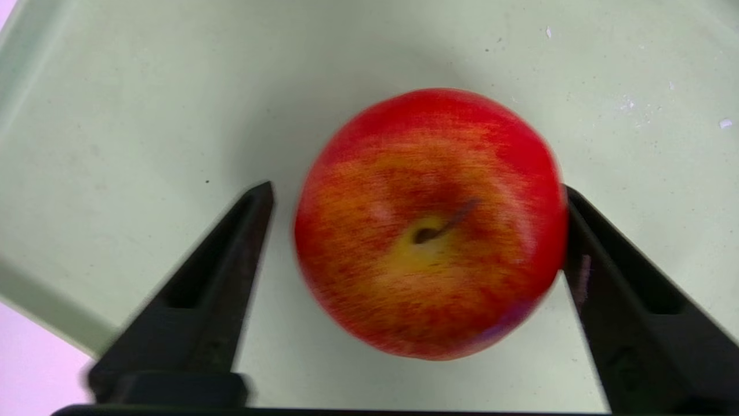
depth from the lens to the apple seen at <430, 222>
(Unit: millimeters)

93 millimetres.

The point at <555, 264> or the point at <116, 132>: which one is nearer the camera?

The point at <555, 264>.

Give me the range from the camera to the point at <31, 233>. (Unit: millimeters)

165 millimetres.

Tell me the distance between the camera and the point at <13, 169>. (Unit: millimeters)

162 millimetres.

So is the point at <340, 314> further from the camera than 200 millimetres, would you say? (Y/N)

N.

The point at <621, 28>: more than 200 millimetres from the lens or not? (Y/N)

N.

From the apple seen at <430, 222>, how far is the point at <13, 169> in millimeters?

182 millimetres.

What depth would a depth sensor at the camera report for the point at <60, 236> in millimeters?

165 millimetres.

